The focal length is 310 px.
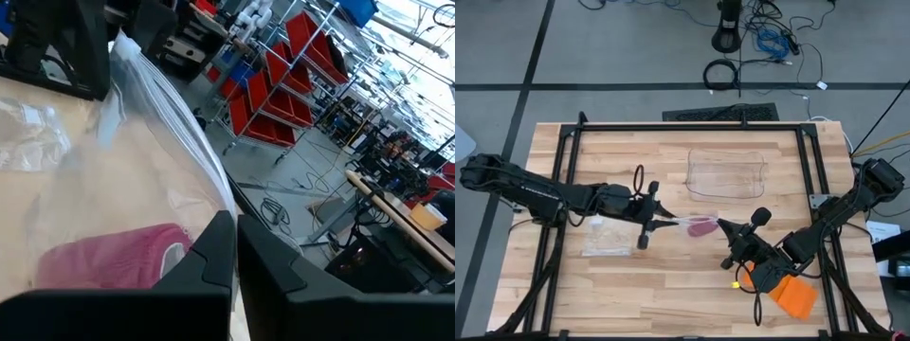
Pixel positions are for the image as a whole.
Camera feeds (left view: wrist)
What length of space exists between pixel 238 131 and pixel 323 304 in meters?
3.22

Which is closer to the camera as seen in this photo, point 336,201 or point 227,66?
point 227,66

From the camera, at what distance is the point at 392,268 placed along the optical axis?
226.9cm

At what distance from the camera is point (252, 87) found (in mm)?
3179

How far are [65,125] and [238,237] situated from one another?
47.6 cm

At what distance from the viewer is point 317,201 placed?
385.6 cm

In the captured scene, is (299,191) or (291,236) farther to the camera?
(299,191)

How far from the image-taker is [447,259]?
193.4 cm

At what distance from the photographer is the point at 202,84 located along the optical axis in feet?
12.76

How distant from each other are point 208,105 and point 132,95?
11.604 ft

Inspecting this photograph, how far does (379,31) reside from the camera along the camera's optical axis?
4.31 metres

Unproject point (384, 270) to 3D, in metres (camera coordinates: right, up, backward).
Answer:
(1.135, -0.728, -2.300)

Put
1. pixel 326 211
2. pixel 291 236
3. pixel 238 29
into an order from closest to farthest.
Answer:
pixel 291 236, pixel 238 29, pixel 326 211

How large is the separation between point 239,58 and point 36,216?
10.706ft

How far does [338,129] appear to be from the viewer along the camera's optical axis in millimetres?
4649

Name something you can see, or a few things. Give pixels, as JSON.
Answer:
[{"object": "roll", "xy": [110, 261]}]

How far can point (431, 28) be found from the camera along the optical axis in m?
3.98

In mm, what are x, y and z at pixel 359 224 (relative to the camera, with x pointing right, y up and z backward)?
(1080, -448, -2595)
